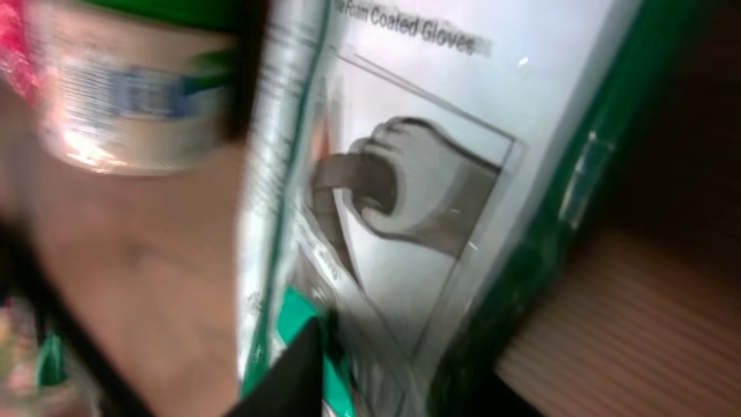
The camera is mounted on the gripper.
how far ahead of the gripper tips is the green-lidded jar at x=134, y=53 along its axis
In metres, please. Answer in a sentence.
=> For the fingertips to be even with the green-lidded jar at x=134, y=53, the arm must advance 0.070 metres.
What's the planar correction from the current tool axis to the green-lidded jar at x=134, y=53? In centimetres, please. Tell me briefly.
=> The gripper should go 8.3 centimetres left and 6.6 centimetres up.
